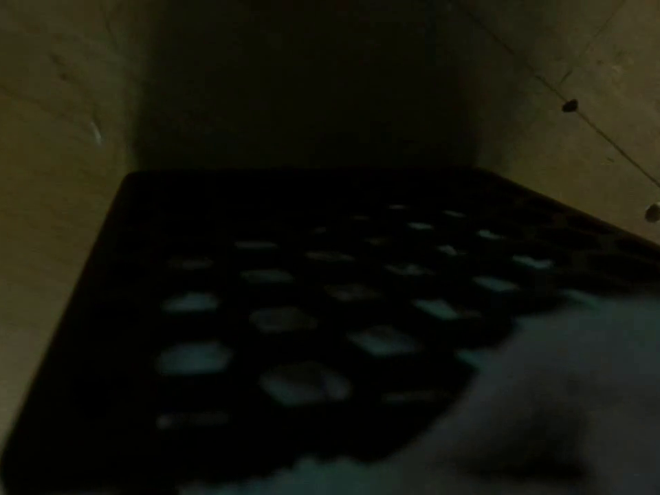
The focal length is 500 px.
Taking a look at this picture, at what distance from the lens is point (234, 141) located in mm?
175

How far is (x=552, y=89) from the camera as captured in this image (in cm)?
19.5

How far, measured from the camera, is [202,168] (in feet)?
0.577

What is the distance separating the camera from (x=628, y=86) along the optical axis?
0.662 feet

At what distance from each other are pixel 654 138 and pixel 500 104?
0.071 metres

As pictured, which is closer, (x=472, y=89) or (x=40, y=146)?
(x=40, y=146)

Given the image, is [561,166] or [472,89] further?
[561,166]

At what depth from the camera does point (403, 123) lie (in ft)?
0.612

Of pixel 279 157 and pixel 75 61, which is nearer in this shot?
pixel 75 61

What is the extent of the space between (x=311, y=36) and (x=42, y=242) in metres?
0.118

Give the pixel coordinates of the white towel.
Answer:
(630, 405)

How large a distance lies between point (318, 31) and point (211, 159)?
0.056 meters

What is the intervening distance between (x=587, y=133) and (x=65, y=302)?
0.212 meters

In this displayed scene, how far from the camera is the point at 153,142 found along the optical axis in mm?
169

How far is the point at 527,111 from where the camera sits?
196mm

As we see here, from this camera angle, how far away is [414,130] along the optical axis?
188mm

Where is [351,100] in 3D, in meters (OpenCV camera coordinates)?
(0.007, -0.052, 0.179)

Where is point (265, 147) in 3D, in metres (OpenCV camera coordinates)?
(-0.023, -0.036, 0.178)
